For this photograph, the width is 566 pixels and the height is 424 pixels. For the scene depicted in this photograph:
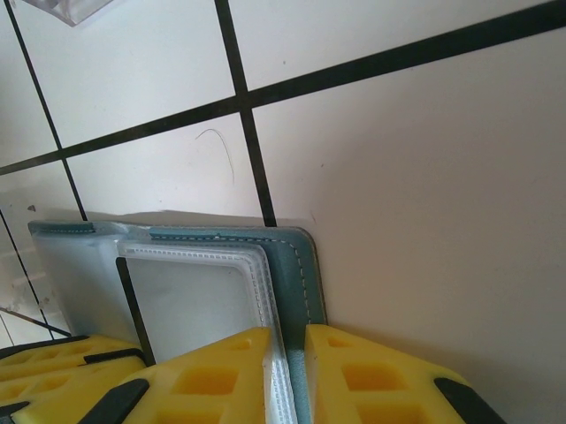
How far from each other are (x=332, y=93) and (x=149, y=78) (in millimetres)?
58

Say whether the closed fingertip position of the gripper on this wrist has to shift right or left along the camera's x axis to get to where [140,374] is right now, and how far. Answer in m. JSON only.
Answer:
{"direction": "left", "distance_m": 0.029}

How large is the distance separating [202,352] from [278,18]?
0.072m

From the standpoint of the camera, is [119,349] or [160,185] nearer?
[160,185]

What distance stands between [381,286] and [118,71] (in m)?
0.098

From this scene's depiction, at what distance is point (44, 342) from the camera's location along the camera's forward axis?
6.11 inches

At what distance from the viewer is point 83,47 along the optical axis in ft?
0.365

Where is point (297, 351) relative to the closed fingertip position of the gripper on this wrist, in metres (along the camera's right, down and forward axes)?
(0.002, 0.002, 0.000)

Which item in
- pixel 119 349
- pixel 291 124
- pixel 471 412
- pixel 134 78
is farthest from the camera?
pixel 119 349

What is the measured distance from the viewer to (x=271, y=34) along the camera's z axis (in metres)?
0.074

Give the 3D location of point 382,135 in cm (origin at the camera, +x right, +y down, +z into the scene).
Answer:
(2.0, -1.6, 6.8)

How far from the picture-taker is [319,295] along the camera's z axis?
0.285 ft

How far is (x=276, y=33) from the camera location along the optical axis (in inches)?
2.89

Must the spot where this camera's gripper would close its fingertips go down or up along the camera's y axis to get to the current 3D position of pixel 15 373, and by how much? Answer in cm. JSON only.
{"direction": "down", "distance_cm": 2.5}

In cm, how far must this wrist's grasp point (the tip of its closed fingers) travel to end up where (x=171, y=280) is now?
4.1

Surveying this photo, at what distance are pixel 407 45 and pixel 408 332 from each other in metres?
0.060

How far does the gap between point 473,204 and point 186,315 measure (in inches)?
3.37

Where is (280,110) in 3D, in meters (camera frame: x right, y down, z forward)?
(0.000, -0.024, 0.079)

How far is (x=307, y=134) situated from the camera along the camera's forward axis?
7.7 centimetres

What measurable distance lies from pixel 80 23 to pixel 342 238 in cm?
10.5

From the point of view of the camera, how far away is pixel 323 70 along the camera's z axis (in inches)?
2.77

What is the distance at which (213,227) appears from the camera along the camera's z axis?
0.100m

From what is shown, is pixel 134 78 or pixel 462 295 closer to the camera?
pixel 462 295

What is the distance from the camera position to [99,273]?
0.133 m

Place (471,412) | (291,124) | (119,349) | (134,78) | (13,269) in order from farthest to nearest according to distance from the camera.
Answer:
(13,269)
(119,349)
(134,78)
(291,124)
(471,412)

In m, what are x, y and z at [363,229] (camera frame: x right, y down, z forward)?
(0.018, 0.003, 0.077)

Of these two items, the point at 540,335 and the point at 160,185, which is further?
the point at 160,185
